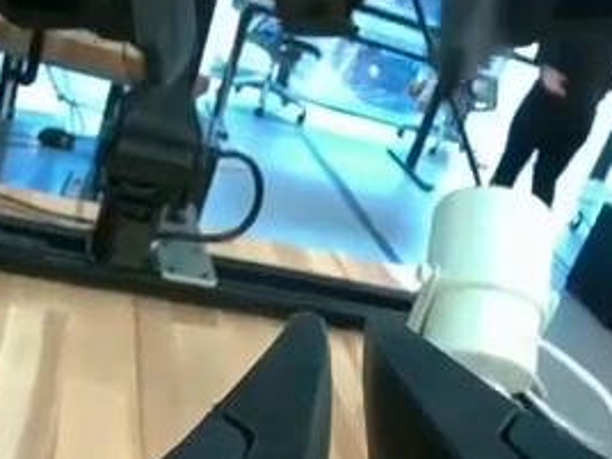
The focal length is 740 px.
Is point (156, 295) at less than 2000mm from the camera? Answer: Yes.
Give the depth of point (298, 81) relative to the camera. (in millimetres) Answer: Roughly 4257mm.
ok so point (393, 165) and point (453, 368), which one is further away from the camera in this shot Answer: Point (393, 165).
